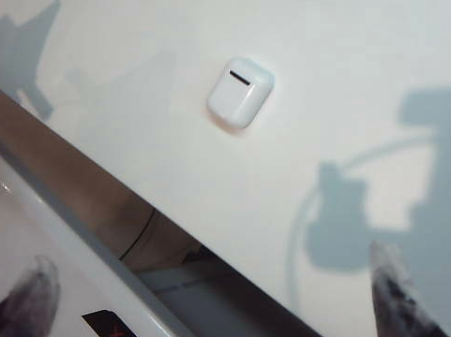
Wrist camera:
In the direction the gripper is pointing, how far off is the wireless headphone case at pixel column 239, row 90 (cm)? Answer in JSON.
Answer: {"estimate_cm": 24}
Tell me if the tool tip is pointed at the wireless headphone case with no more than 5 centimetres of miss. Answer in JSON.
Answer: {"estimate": false}
